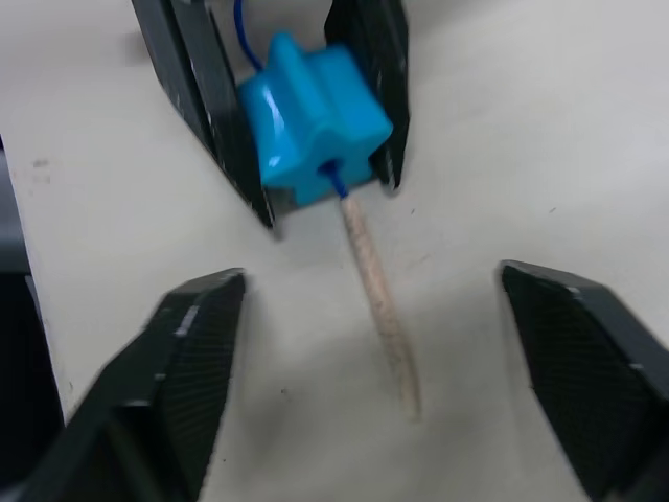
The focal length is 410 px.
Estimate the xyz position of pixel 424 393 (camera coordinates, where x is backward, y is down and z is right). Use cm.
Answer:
(-9.5, 3.4, 2.1)

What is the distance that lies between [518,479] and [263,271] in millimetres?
74

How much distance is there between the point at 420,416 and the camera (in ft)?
0.31

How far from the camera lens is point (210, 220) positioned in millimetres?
110

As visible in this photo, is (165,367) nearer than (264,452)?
Yes

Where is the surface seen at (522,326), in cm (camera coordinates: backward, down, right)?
(-9.2, 1.8, 4.2)

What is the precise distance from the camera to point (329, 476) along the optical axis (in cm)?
9.0

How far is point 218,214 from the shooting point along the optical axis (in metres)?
0.11

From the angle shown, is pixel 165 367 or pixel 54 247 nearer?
pixel 165 367

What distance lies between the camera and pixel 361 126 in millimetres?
95

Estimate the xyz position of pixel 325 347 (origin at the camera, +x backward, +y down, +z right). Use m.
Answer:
(-0.101, 0.024, -0.002)

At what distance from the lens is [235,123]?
90mm

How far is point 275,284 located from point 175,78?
5.3 centimetres

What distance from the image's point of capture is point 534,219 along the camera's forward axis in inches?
4.33

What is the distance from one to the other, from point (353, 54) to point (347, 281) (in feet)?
0.20

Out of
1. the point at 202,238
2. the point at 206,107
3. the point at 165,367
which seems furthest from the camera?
the point at 202,238

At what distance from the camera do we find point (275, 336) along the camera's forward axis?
102mm

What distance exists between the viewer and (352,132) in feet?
0.31

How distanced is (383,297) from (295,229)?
30 mm

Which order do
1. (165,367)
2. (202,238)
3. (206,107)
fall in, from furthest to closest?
(202,238) → (206,107) → (165,367)

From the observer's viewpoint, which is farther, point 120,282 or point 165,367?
point 120,282

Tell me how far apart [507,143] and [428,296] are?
0.05 m
